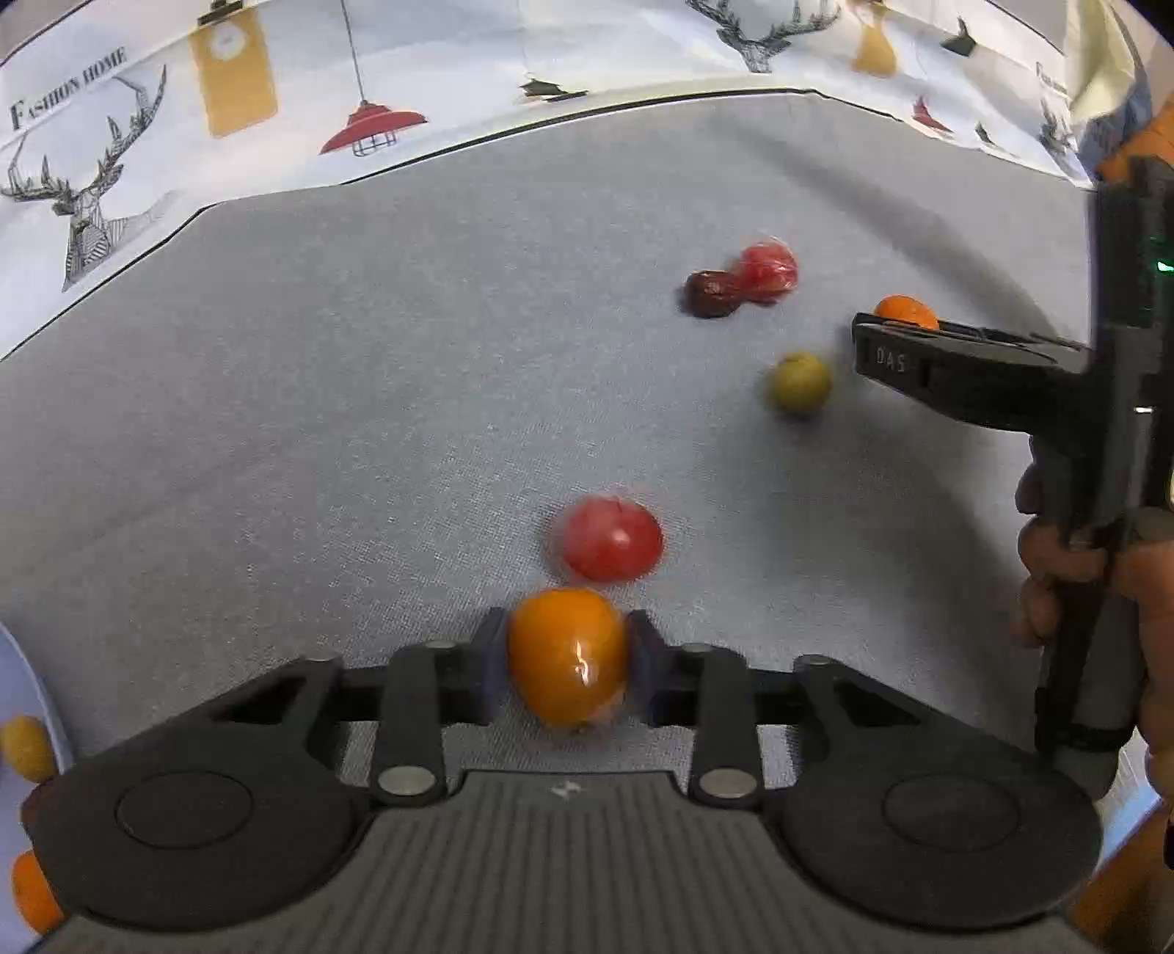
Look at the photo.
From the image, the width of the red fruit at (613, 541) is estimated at 3.1 centimeters.
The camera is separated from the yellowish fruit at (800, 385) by 19.9 centimeters.
